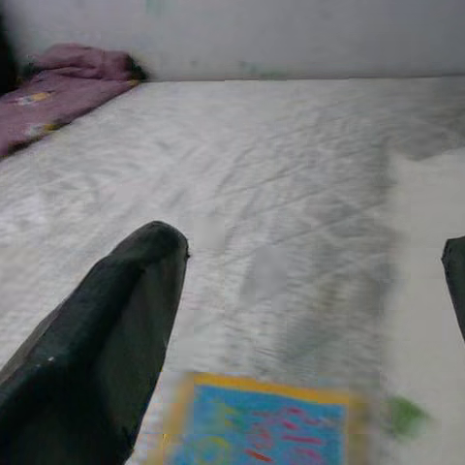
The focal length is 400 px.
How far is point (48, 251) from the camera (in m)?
0.667
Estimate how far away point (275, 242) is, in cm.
63.5
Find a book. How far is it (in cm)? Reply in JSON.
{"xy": [225, 420], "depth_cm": 39.8}
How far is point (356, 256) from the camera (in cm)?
59.6
